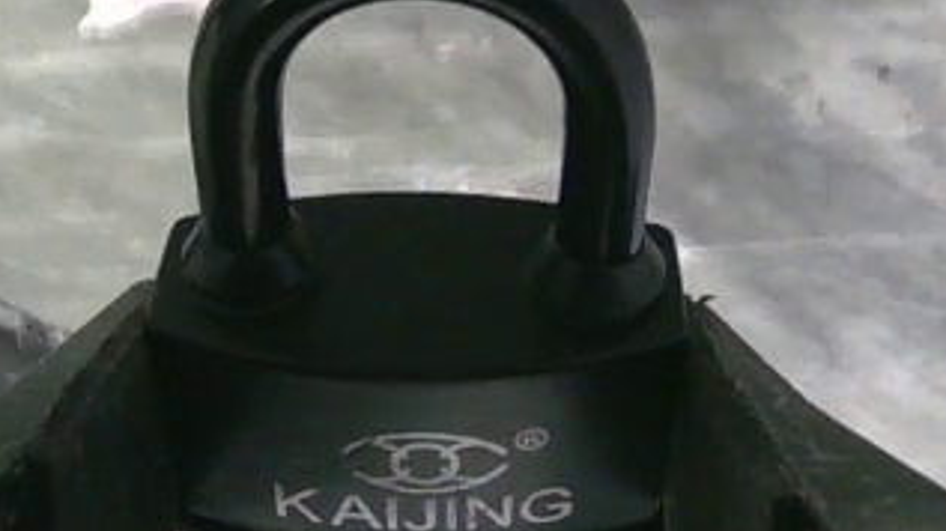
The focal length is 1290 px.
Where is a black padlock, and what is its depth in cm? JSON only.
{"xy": [416, 344], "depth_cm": 12.3}
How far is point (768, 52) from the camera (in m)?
0.213
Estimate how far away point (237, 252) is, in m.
0.124
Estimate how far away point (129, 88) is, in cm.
22.8
